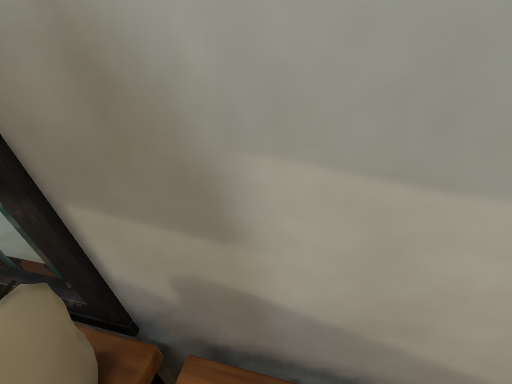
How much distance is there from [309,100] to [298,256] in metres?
0.126

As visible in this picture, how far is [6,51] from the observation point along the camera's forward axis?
0.588 ft

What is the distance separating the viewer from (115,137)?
0.199m

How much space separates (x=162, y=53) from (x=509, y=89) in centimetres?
16.5

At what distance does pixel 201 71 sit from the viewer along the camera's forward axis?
0.152 meters

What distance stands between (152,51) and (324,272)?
0.195 metres

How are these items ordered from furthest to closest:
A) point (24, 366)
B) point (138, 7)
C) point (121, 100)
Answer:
point (24, 366), point (121, 100), point (138, 7)

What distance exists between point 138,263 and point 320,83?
0.261 meters

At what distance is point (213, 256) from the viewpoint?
0.836 ft

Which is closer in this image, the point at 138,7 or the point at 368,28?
the point at 368,28

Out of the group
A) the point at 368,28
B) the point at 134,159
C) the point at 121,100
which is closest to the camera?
the point at 368,28

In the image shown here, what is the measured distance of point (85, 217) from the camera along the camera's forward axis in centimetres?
27.4

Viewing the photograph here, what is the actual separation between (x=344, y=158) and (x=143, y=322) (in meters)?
0.383

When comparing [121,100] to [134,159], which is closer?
[121,100]

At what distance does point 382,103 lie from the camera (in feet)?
0.449

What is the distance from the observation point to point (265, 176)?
18.3 centimetres

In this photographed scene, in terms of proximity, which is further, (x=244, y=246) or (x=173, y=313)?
(x=173, y=313)

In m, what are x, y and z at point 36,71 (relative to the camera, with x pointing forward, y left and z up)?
(0.182, 0.143, 0.078)

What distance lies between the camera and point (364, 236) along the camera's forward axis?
0.192 metres

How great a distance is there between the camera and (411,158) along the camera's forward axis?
0.150 meters

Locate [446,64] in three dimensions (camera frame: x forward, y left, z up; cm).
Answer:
(12.0, -8.2, 5.5)

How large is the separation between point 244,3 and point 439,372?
1.140 ft

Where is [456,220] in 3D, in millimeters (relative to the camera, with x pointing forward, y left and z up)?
(165, -118, -17)
